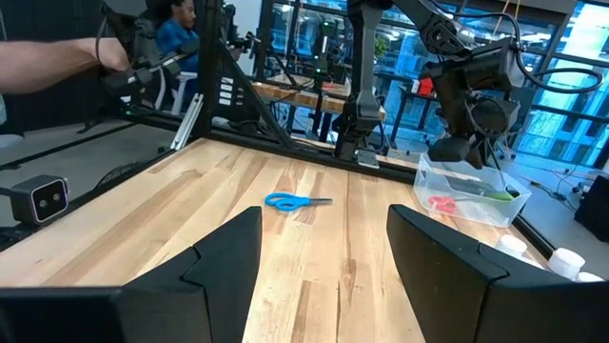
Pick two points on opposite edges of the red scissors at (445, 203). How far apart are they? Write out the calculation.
Physical size ~ 5.2 cm
Endpoints: (430, 198), (455, 207)
Apparent size = sqrt((455 - 430)**2 + (207 - 198)**2) = 27 px
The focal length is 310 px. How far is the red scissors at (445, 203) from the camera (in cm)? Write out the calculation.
Distance = focal length * physical size / apparent size = 310 * 5.2 / 27 = 59.7 cm
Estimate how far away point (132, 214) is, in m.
0.429
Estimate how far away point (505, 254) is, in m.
0.069
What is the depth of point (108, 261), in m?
0.342
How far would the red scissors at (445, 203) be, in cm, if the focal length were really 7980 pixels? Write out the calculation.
Distance = focal length * physical size / apparent size = 7980 * 5.2 / 27 = 1536.9 cm
